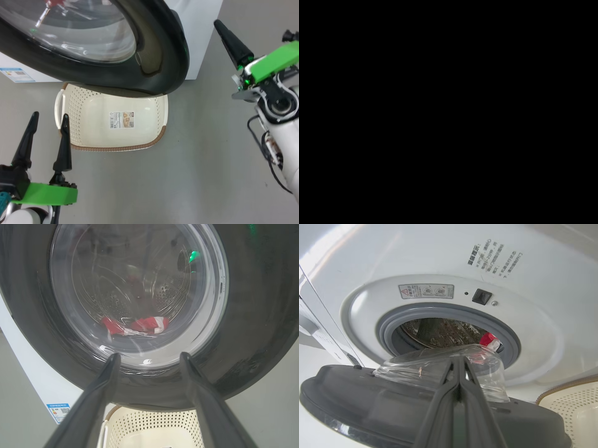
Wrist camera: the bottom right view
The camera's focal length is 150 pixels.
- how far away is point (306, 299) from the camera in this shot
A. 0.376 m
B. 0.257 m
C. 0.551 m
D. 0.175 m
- B. 0.257 m
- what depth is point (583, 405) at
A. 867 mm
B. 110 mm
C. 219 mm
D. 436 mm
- D. 436 mm
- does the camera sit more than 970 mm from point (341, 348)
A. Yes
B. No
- B. No
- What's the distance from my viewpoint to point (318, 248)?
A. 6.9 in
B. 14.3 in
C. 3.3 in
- A. 6.9 in
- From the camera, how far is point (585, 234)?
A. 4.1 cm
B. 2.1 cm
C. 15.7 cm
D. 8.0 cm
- C. 15.7 cm
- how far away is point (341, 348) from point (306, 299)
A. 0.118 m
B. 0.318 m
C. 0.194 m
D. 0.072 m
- C. 0.194 m
